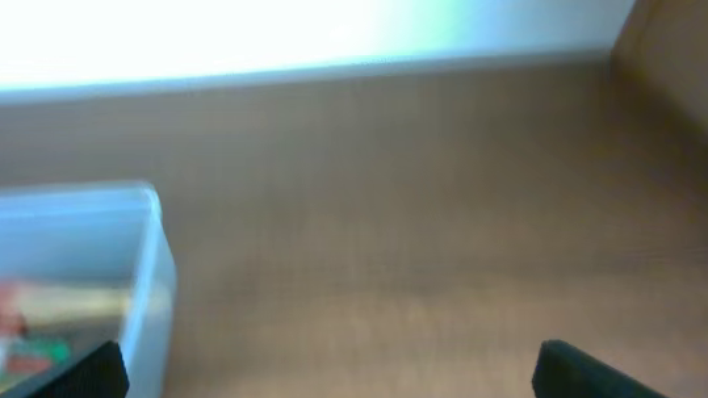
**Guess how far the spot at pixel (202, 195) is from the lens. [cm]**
47.7 cm

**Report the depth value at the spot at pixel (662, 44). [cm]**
65.9 cm

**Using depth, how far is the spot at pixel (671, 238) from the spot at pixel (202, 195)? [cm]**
50.2 cm

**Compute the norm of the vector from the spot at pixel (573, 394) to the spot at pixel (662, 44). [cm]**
75.7 cm

